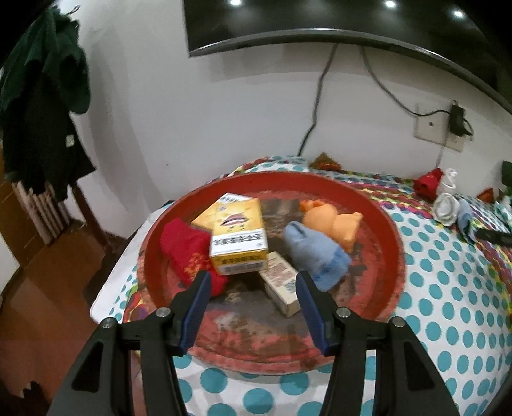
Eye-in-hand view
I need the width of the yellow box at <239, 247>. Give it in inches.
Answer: Maybe 2.1 inches.
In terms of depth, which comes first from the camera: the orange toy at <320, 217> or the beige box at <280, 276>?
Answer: Pretty sure it's the beige box.
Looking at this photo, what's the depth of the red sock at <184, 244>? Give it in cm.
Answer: About 20.7 centimeters from the camera.
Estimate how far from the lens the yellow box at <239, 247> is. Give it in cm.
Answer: 17.6 centimeters or so.
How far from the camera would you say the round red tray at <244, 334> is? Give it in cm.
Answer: Its depth is about 16.3 centimeters.
